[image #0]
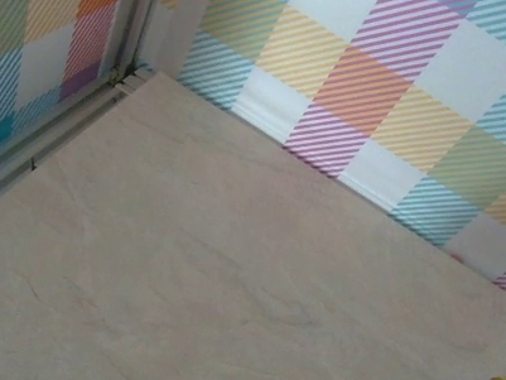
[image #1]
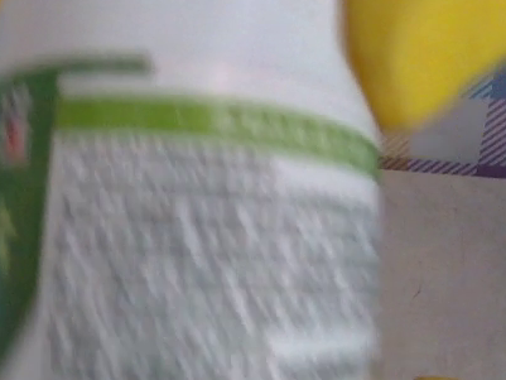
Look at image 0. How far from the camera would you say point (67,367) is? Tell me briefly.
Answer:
About 0.369 m.
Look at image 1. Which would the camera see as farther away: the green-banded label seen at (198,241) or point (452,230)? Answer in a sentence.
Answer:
That would be point (452,230).
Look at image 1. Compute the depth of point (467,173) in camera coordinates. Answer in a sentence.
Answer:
The depth is 0.678 m.
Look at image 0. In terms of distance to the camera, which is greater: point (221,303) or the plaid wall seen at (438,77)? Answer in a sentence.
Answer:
The plaid wall seen at (438,77) is the more distant one.
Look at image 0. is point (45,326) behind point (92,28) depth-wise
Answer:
Nope.
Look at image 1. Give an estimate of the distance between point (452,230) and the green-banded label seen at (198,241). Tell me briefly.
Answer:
Estimated: 0.521 m.
